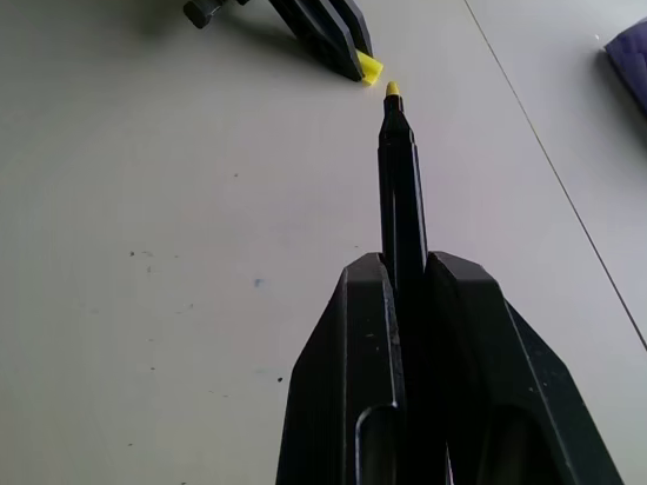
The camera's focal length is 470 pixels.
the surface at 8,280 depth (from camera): 17.2 centimeters
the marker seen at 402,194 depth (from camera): 9.8 centimeters
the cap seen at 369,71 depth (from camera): 26.1 centimeters
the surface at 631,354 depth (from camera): 23.4 centimeters
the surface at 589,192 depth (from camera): 27.3 centimeters
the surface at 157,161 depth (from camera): 20.9 centimeters
